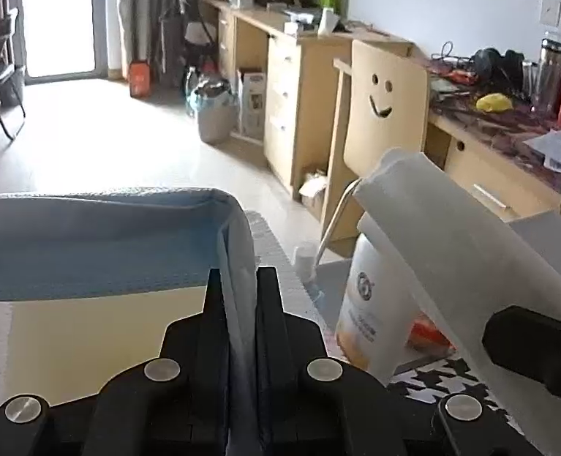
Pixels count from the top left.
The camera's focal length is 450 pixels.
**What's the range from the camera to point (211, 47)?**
2828 mm

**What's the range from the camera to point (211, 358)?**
87 mm

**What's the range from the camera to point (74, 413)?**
74 mm

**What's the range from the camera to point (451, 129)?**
975 mm

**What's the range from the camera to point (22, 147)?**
2279 mm

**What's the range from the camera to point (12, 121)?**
2544 mm

